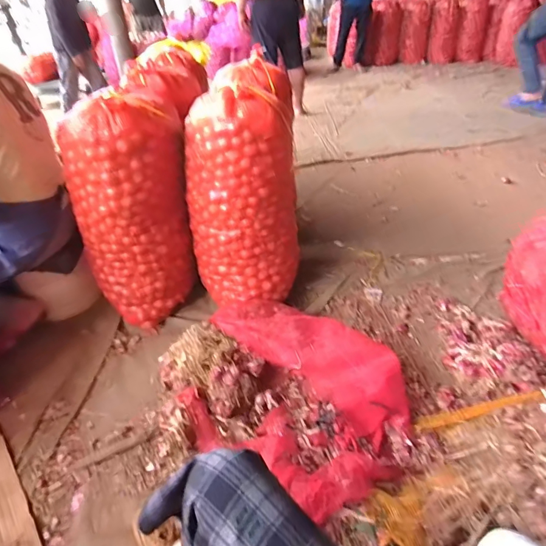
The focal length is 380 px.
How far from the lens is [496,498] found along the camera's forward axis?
2.414ft

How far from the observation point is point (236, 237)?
122.6 centimetres

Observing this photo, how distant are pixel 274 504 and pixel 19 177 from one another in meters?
1.133

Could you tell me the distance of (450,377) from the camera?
1.178m

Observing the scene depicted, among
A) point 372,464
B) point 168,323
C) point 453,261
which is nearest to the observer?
point 372,464

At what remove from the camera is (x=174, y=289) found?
4.509ft

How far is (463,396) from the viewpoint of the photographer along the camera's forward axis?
3.683ft

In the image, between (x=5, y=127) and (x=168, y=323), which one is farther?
(x=168, y=323)

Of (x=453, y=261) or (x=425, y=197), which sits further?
(x=425, y=197)

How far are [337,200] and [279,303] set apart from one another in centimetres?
112.1

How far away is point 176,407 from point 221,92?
860 millimetres

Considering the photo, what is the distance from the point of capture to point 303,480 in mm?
882

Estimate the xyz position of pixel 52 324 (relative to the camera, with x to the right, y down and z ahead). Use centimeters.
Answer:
(-83.2, 19.4, 143.3)

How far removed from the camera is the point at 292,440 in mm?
979

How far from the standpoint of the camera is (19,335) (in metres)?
1.368

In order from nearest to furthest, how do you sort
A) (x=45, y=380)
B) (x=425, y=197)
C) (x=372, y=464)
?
(x=372, y=464) → (x=45, y=380) → (x=425, y=197)

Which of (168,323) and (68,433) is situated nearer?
(68,433)

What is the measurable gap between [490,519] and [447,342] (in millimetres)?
655

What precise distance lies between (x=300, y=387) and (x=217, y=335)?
30.1 centimetres

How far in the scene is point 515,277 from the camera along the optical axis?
1.081 metres

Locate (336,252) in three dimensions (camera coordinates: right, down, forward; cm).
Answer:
(30.1, -9.6, 179.8)

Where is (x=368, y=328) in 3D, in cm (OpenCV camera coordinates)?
(34.2, 19.9, 135.7)

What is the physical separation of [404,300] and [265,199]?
70.8 centimetres
